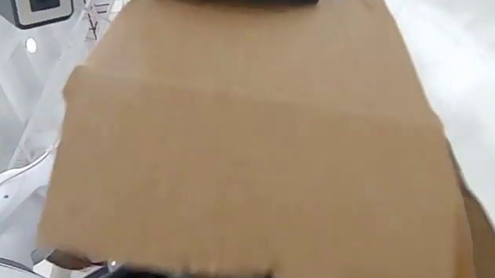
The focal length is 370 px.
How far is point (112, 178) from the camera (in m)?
0.07
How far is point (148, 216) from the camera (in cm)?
6.8
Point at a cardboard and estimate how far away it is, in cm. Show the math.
Pixel: (233, 135)
Endpoints: (65, 100), (450, 159)
Span in pixels = √((450 − 65)² + (159 − 100)²) = 389 px
Actual span ≈ 7.9 cm
Distance from the camera = focal length × actual span / span in pixels = 370 × 7.9 / 389 = 7.5 cm
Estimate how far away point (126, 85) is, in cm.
8.0
